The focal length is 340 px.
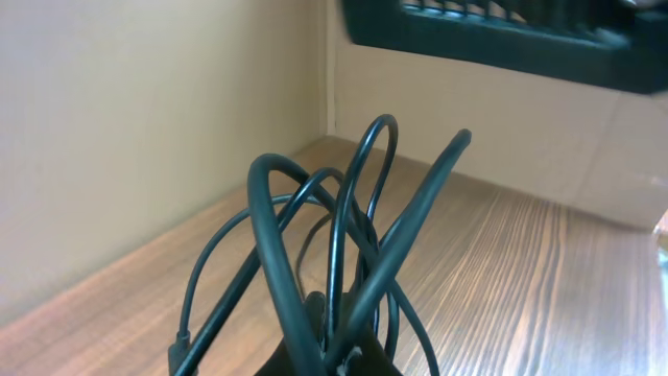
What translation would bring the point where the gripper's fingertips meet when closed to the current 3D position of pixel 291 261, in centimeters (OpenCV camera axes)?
(-7.6, 9.7, 51.2)

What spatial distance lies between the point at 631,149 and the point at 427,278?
0.467 meters

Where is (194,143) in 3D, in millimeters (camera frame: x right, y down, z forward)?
(-282, -91, 679)

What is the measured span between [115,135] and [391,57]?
24.36 inches

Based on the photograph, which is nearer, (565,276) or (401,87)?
(565,276)

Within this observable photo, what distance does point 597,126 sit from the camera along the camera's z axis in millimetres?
648

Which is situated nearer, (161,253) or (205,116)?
(161,253)

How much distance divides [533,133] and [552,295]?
349 millimetres

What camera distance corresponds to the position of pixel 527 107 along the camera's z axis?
27.70 inches

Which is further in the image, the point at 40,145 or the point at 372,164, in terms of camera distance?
the point at 372,164

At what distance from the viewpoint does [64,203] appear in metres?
0.522

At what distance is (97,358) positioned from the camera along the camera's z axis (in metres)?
0.455

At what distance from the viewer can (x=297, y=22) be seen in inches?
31.58

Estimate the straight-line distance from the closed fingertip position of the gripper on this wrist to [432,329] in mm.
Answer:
453

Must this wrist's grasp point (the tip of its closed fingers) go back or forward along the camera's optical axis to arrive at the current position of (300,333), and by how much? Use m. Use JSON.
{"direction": "back", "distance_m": 0.029}

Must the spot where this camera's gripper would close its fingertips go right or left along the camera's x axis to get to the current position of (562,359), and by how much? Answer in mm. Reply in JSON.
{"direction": "right", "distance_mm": 308}

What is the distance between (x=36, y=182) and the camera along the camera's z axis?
484mm

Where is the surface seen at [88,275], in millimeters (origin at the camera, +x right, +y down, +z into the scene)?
(-428, 150, 581)

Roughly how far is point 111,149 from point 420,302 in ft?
1.837

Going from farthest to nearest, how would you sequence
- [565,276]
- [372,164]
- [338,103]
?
1. [338,103]
2. [372,164]
3. [565,276]

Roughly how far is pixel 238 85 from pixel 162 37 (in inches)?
7.17

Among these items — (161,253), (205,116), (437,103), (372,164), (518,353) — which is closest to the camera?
(518,353)

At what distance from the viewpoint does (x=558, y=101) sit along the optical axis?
0.667 meters

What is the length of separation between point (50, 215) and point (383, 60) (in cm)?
74.4

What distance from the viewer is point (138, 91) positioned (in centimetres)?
55.9

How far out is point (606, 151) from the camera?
657mm

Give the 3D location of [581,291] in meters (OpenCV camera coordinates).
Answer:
(0.404, 0.168, 0.546)
